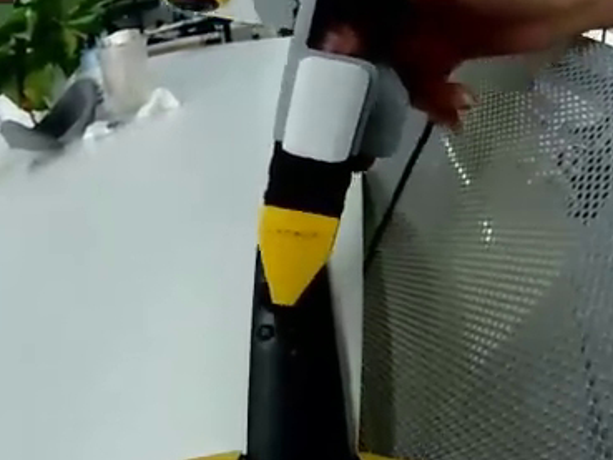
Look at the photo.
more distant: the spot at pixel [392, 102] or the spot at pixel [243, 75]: the spot at pixel [243, 75]
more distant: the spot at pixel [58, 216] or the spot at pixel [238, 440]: the spot at pixel [58, 216]
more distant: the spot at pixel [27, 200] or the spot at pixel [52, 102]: the spot at pixel [52, 102]
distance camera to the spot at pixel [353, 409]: 13 cm
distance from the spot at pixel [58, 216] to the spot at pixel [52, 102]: 32 cm
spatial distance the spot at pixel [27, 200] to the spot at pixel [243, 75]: 46 cm
